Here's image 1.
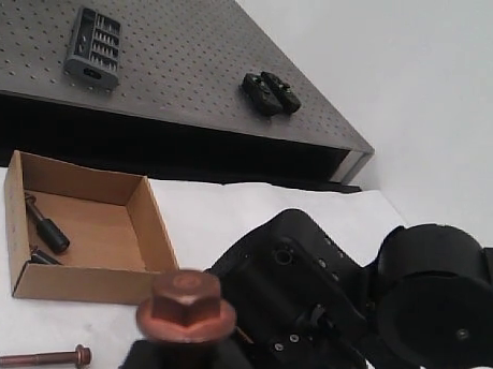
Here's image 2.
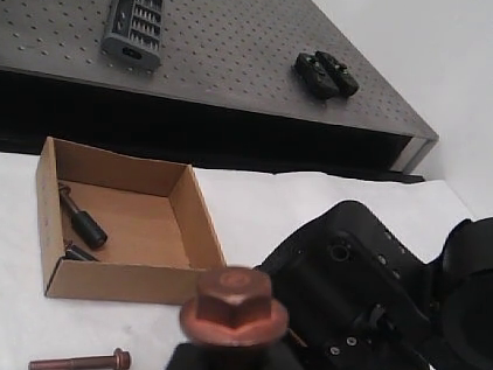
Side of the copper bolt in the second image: left.
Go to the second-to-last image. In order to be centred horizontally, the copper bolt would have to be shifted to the right.
